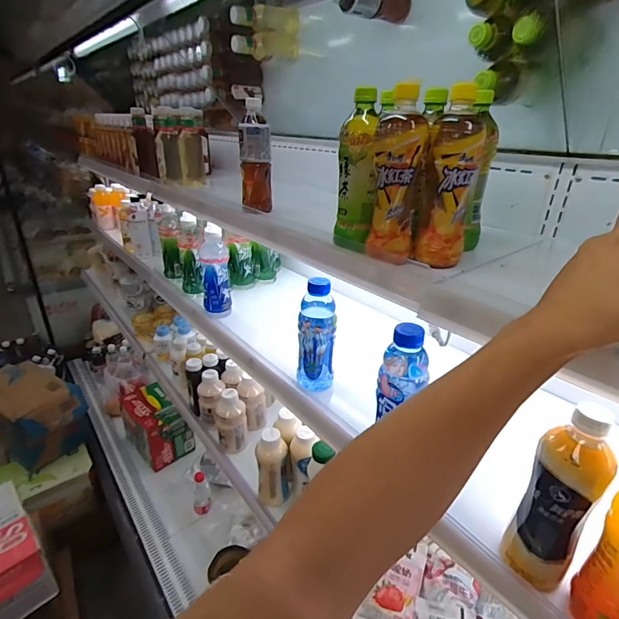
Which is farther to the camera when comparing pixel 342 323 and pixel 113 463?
pixel 113 463

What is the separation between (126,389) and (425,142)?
1.546 metres

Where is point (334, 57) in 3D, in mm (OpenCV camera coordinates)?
(77, -769, 1178)

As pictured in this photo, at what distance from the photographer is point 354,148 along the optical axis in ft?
1.705

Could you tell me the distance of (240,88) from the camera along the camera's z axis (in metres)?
1.304

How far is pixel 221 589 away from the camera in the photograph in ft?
0.719

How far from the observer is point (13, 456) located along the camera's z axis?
133.0 cm

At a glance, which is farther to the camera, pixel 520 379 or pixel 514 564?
pixel 514 564

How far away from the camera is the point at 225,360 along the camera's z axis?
102.2cm

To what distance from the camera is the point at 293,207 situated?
118.6cm

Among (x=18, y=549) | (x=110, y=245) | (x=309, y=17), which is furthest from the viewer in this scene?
(x=110, y=245)

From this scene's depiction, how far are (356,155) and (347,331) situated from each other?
72.9cm

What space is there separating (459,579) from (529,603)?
0.861 feet

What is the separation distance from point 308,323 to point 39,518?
1257 millimetres

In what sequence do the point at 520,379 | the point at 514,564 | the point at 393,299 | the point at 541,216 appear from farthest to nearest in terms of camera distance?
the point at 541,216
the point at 393,299
the point at 514,564
the point at 520,379

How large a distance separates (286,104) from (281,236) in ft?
2.441

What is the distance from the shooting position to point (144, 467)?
1389mm

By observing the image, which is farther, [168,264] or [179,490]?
[179,490]

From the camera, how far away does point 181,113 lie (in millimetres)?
1071

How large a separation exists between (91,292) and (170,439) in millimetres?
931

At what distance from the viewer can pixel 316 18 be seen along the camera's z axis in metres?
1.130

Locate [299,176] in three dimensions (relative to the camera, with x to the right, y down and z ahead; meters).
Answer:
(-0.029, -0.405, 1.180)

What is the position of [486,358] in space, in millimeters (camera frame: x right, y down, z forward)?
(125, 34, 273)
